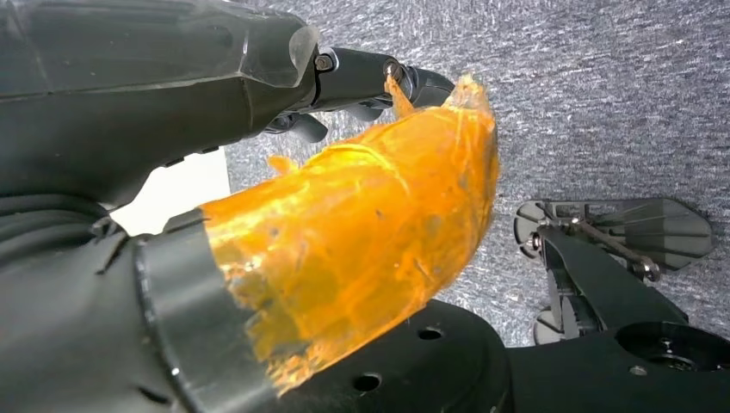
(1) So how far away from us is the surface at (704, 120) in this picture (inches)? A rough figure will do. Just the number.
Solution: 12
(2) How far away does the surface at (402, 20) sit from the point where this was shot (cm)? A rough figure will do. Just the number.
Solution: 48
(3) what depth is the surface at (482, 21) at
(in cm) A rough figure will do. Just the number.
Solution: 42
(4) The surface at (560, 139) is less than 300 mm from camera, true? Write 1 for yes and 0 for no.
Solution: 0
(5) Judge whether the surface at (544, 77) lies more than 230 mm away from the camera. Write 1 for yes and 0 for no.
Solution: 1
